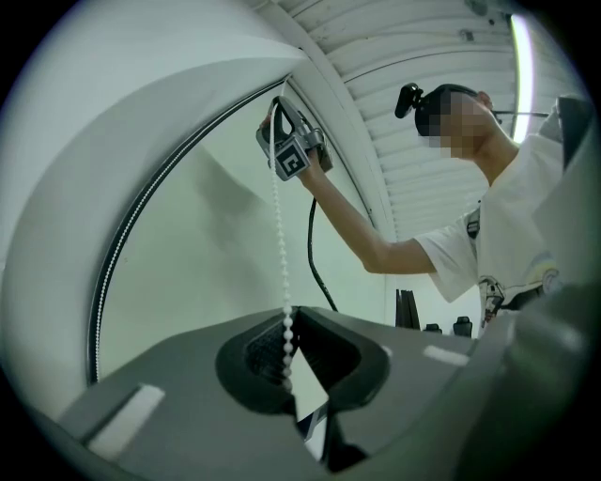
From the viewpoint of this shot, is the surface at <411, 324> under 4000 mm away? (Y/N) Y
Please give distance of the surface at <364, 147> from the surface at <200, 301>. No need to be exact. approx 1435 mm
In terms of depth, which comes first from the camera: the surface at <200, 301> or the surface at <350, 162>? the surface at <200, 301>
